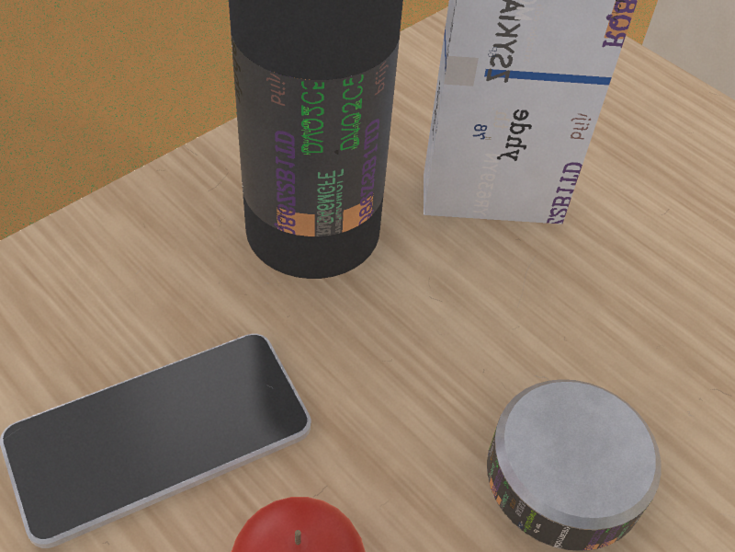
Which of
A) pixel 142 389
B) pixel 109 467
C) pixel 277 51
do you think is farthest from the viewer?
pixel 142 389

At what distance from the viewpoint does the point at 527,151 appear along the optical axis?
54.5 centimetres

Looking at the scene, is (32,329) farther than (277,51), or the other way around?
(32,329)

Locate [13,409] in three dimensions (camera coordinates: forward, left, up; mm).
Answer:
(484, 194, -73)

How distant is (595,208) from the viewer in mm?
607

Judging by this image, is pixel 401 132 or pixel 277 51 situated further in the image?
pixel 401 132

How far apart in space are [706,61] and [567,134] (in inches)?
24.74

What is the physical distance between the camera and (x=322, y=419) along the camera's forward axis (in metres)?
0.49

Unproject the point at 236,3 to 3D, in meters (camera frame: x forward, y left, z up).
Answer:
(0.424, 0.063, 0.130)

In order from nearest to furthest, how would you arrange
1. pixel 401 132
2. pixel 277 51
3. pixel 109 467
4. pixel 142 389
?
pixel 277 51, pixel 109 467, pixel 142 389, pixel 401 132

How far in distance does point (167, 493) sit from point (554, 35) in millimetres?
316

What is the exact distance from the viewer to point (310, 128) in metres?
0.46

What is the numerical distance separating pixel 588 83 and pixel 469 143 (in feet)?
0.26

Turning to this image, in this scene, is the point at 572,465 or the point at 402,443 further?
the point at 402,443

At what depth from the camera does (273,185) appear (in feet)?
1.63

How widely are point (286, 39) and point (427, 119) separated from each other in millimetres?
252

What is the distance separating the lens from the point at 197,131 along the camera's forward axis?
6.071 feet

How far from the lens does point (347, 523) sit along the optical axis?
15.93 inches

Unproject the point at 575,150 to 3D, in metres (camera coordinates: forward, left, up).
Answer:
(0.543, -0.128, 0.077)

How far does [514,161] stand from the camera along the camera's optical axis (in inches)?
21.73

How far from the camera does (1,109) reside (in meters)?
1.86

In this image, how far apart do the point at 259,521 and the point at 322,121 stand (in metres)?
0.20

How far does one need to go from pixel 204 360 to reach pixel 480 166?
208mm
